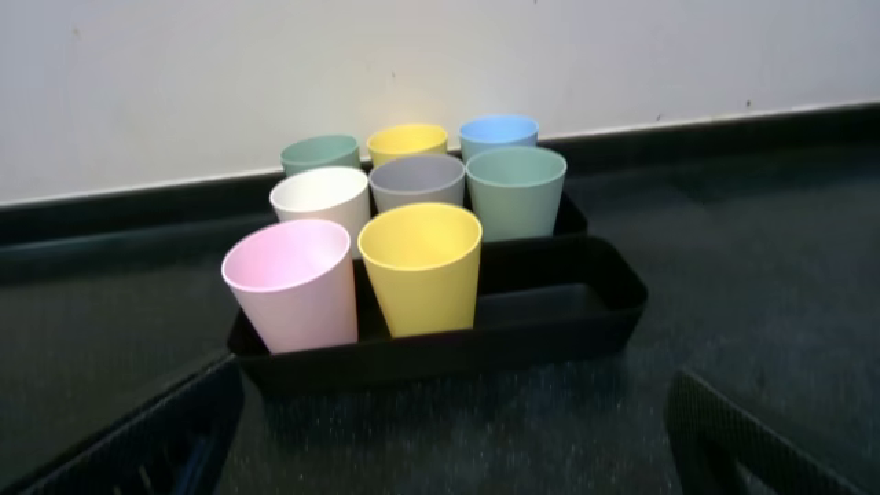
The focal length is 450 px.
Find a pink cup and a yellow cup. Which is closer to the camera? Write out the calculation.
Pink cup: pixel (285, 304), depth ≈ 23.8 cm
Yellow cup: pixel (420, 241), depth ≈ 30.1 cm
Compare the depths: 23.8 < 30.1
Closer: pink cup
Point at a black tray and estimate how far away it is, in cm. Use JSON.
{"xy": [564, 293], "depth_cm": 34.2}
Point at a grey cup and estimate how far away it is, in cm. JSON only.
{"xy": [420, 178], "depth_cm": 37.6}
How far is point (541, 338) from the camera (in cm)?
27.0
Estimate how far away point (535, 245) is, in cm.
32.6
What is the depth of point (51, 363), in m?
0.331
